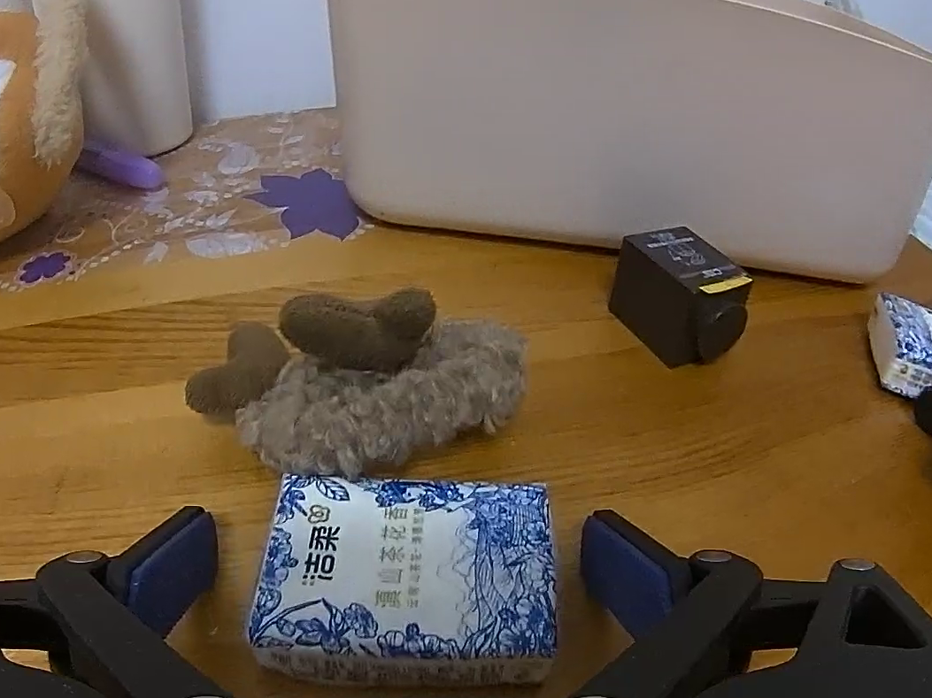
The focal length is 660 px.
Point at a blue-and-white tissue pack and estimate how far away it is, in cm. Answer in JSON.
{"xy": [408, 577], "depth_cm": 12.9}
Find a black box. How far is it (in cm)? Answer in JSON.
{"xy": [678, 298], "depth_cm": 20.4}
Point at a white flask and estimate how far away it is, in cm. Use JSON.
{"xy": [129, 6], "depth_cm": 30.2}
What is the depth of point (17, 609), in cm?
8.1
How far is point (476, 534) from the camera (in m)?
0.136
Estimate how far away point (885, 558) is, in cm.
15.0
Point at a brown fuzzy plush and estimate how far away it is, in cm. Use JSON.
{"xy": [368, 378], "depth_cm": 17.5}
